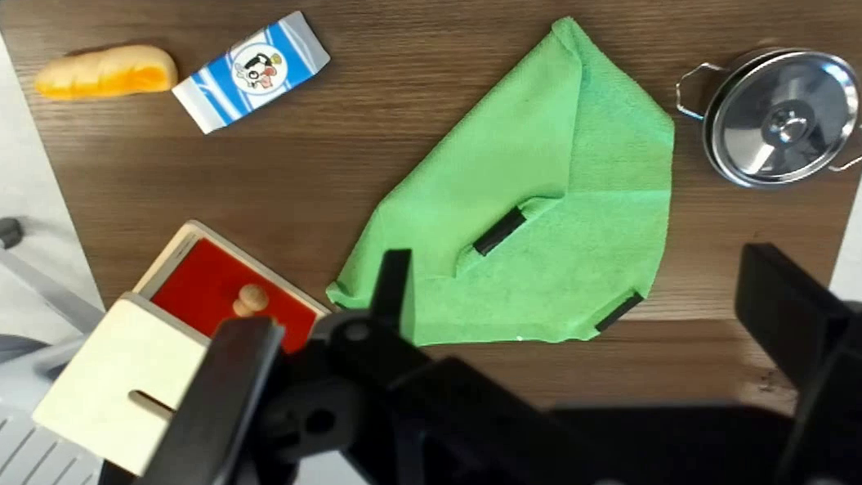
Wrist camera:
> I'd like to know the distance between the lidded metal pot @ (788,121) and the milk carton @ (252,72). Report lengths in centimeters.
about 36.1 centimetres
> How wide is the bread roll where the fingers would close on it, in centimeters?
about 3.3 centimetres
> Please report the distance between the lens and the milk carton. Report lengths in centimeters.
about 39.4 centimetres
